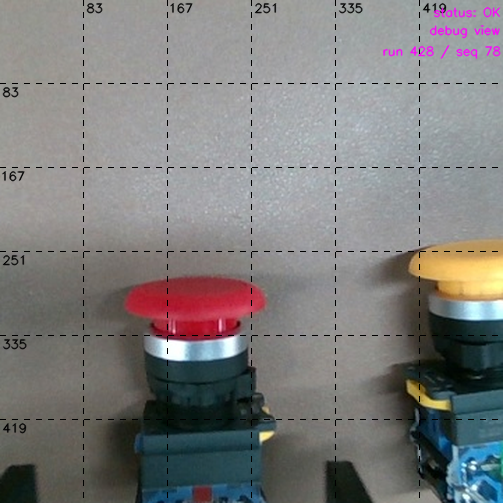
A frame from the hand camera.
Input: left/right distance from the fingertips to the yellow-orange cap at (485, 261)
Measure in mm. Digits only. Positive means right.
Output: 84
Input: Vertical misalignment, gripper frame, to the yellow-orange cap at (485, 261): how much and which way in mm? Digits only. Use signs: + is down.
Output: -67
